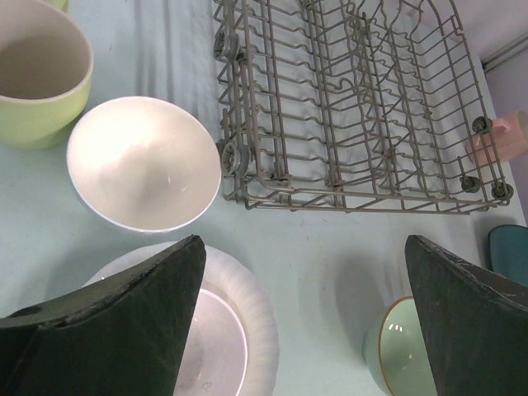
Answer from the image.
Would the white bowl at (143,157) appear on the right or left if this photo were shown mirrored? Format: JSON
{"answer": "right"}
In a 180-degree rotated copy of this photo, is the gripper to the right of the yellow-green mug? Format: JSON
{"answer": "no"}
Suppose a fan blew on the white bowl at (143,157) from the side that faces away from the centre of the picture. Which way would it get pushed, left or right? Format: JSON
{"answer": "right"}
